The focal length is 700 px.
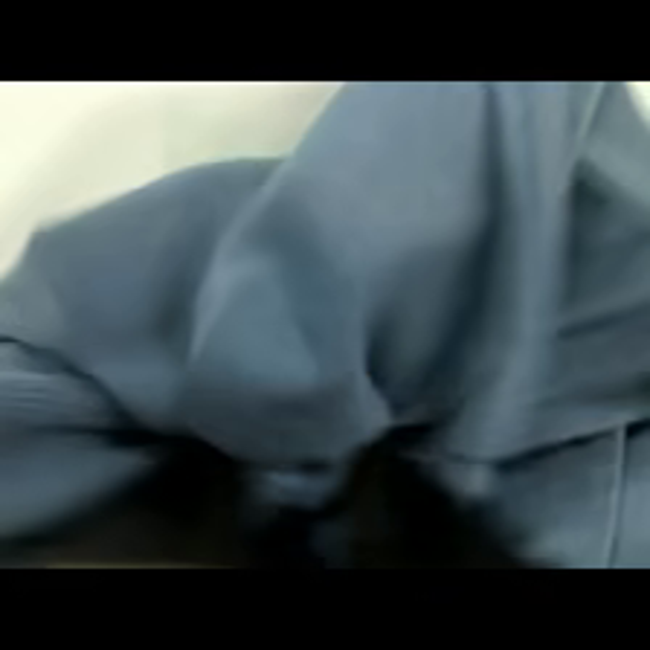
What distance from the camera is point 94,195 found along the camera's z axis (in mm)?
169

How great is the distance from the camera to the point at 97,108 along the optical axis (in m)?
0.162

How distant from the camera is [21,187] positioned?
169 mm

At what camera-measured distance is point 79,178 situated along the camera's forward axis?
0.550 ft

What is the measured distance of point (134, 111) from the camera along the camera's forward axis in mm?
162

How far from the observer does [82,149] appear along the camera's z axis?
16.5cm

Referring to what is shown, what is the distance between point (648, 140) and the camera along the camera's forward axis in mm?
151

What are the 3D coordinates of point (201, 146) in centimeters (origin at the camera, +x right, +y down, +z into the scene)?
(-2.4, -4.4, 16.3)

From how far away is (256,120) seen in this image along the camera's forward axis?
0.160 meters

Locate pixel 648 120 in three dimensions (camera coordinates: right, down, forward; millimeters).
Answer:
(75, -47, 151)

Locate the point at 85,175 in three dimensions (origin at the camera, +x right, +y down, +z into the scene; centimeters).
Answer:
(-5.2, -3.9, 16.7)

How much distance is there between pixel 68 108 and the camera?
16.2 cm
